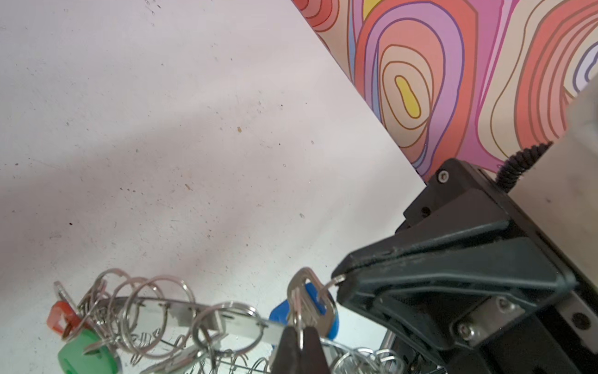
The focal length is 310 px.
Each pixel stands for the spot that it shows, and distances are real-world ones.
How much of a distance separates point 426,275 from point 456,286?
0.015m

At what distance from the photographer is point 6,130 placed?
0.265 meters

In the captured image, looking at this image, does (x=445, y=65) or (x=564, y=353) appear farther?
(x=445, y=65)

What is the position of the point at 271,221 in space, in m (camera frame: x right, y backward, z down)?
(-0.034, -0.388, 0.039)

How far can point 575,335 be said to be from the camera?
127mm

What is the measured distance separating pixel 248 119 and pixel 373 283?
14.05 inches

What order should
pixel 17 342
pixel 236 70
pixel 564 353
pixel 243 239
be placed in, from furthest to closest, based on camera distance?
pixel 236 70 > pixel 243 239 > pixel 17 342 > pixel 564 353

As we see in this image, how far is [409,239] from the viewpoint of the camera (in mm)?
118

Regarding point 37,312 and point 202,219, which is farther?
point 202,219

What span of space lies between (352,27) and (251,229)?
0.500 metres

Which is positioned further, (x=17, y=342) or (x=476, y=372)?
(x=17, y=342)

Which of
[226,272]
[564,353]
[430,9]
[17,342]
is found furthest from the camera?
[430,9]

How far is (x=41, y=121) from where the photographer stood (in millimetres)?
283

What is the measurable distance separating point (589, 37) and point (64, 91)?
0.700 m

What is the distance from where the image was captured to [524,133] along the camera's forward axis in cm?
56.5

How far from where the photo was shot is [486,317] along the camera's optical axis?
132 mm

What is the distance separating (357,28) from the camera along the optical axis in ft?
2.138

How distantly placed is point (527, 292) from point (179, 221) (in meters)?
0.291

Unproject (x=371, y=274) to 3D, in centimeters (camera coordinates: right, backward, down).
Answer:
(2.5, -10.8, 2.7)

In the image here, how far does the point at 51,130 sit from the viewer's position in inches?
11.20

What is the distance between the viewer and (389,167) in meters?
0.588

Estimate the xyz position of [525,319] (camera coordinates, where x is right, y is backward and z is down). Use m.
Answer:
(0.094, -0.133, 0.051)

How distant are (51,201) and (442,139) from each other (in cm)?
65.8
